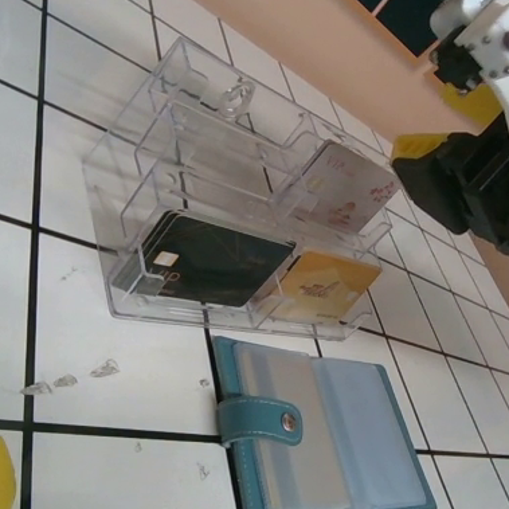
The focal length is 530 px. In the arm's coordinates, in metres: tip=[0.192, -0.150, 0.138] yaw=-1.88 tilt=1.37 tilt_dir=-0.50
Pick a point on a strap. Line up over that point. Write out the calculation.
Strap: at (246, 418)
Going straight down, the gripper lands: below the picture
Offset right in the picture ≈ 0.085 m
Offset up in the picture ≈ 0.096 m
Picture right, in the arm's axes = (cos(yaw), sin(yaw)) = (cos(-1.88), sin(-1.88)) = (-0.304, -0.953)
Picture up, in the arm's axes = (-sin(yaw), cos(yaw)) = (0.953, -0.304)
Move = offset right × picture right + offset up × picture up = 0.085 × (-0.304, -0.953) + 0.096 × (0.953, -0.304) = (0.066, -0.110) m
Target = tip + move = (0.192, -0.150) + (0.066, -0.110) = (0.258, -0.260) m
Distance to move = √(0.066² + (-0.110)²) = 0.128 m
Lined up already (within 0.02 m)? 0.128 ≥ 0.02, so no
